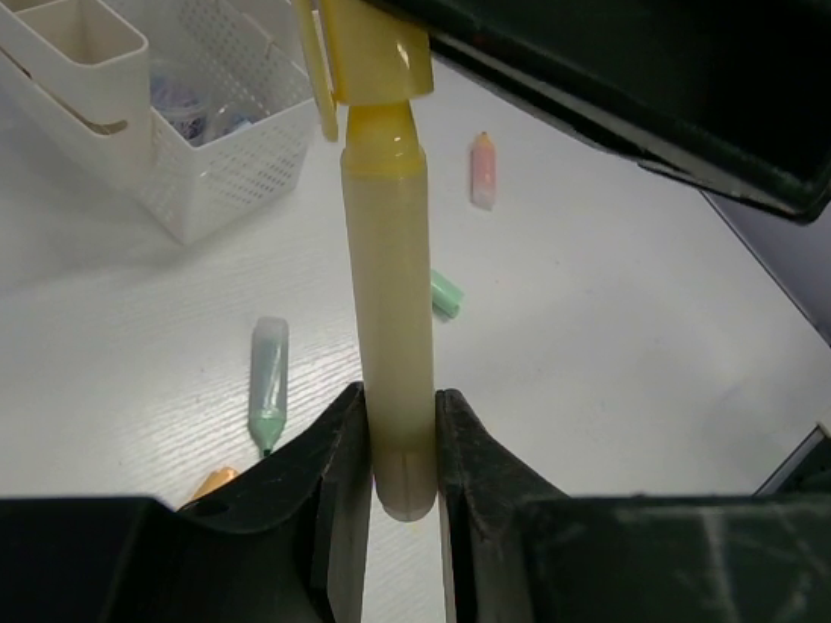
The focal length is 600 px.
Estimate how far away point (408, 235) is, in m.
0.100
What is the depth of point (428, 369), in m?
0.118
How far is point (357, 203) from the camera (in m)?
0.096
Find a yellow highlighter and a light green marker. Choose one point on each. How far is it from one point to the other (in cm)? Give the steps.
Yellow highlighter: at (379, 58), depth ≈ 8.5 cm
Light green marker: at (270, 332), depth ≈ 42.2 cm
Offset in the image plane ≈ 11.2 cm
Depth offset = 42.2 - 8.5 = 33.7 cm
Straight-line distance = sqrt(offset in the image plane^2 + depth offset^2) = sqrt(11.2^2 + 33.7^2) = 35.5 cm
